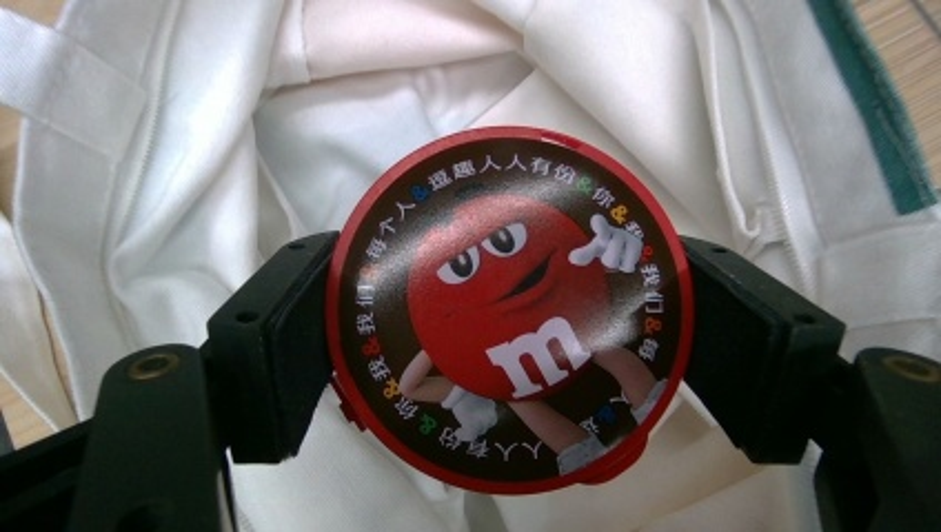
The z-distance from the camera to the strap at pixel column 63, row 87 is 13 cm.
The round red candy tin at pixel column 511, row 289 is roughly 6 cm across.
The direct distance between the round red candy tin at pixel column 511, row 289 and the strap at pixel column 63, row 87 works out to 14 cm.
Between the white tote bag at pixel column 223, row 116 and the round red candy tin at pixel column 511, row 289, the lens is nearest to the round red candy tin.
